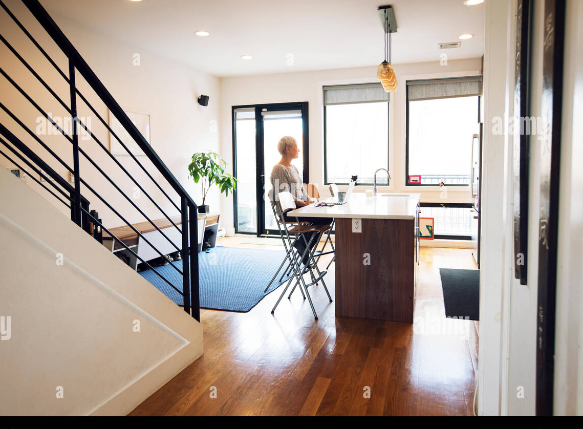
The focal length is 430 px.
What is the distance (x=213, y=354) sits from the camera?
2.82m

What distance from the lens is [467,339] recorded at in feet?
9.93

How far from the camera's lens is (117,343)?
6.79 feet

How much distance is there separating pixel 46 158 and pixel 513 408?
428cm

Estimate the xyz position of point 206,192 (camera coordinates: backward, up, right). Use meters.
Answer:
(-6.71, 0.34, -1.33)

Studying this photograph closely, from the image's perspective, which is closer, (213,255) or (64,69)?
(64,69)

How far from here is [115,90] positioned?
5072 mm

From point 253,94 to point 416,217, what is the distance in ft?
14.0

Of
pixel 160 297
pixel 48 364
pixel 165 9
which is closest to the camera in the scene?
pixel 48 364

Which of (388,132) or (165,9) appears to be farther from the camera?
(388,132)

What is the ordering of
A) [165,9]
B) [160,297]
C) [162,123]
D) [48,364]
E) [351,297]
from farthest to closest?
[162,123], [165,9], [351,297], [160,297], [48,364]

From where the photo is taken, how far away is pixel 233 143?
7.39 metres

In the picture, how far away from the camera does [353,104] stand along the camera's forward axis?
6.80m

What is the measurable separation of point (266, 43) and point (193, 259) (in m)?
3.61

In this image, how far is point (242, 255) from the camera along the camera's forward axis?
5.94m

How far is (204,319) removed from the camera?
3.51m

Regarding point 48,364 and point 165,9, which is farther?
point 165,9

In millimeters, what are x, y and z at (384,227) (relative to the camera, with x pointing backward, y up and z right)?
(-3342, -101, 719)

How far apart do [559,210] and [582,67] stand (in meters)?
0.25

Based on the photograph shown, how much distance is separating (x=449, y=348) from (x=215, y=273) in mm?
2836

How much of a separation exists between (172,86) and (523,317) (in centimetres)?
586

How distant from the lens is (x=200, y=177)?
22.0 feet
